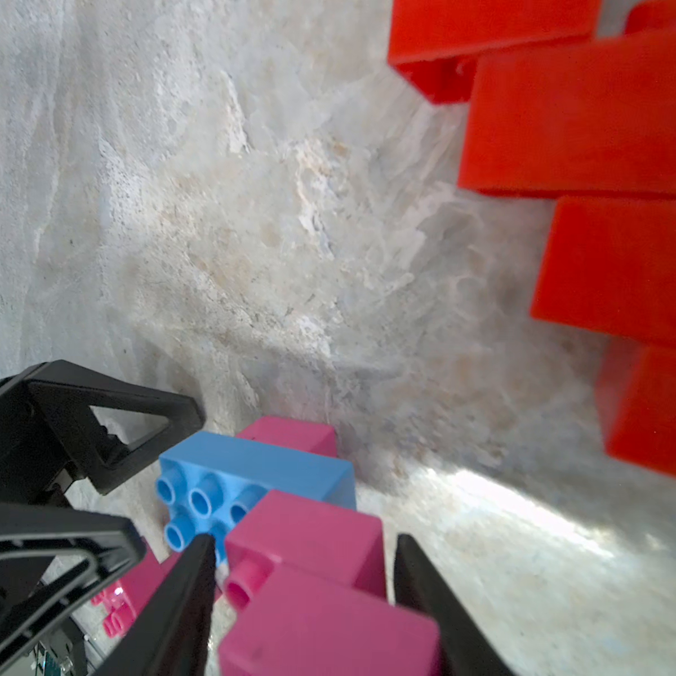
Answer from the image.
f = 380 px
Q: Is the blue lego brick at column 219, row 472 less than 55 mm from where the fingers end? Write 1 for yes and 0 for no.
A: 1
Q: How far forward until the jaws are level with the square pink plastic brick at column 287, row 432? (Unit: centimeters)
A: 4.4 cm
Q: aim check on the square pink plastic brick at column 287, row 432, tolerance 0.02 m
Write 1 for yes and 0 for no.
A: 1
